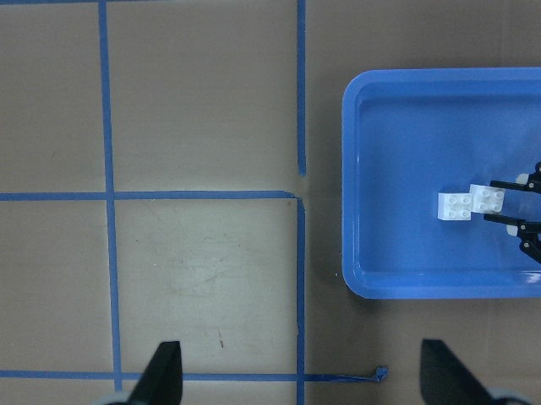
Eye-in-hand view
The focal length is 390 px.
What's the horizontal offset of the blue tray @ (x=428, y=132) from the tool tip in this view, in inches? Should be 6.9 in right.
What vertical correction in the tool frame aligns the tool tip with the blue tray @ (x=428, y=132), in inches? Go 4.2 in up.
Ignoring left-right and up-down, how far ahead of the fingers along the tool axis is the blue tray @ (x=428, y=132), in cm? 33.2 cm forward.
